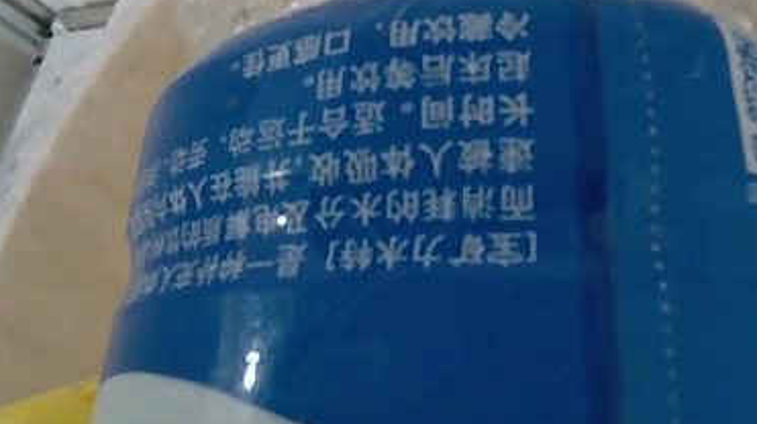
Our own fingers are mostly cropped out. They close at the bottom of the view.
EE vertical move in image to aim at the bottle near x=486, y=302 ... Up
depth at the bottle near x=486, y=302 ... 2.1 in
